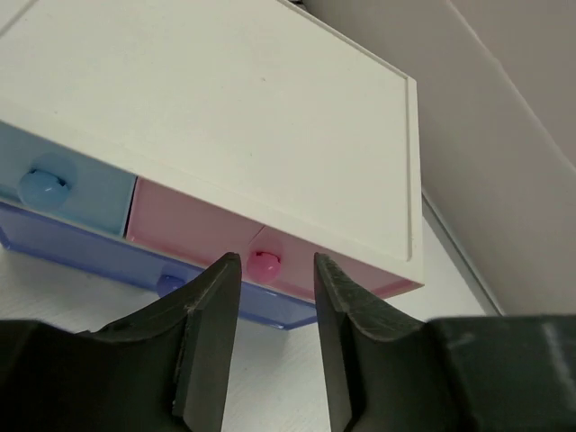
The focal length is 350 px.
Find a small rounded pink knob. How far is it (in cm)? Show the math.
Pixel: (263, 265)
Edges: (247, 268), (280, 268)
Apparent span = 280 - 247 = 33 px
Physical span ≈ 1.8 cm
Distance = focal length · physical span / apparent span = 350 · 1.8 / 33 = 19.1 cm
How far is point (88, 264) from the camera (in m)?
0.25
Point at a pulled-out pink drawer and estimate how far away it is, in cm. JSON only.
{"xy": [171, 222], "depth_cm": 17.2}
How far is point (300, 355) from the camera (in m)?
0.31
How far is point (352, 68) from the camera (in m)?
0.24
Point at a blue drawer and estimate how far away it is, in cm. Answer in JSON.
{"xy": [29, 233], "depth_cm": 21.1}
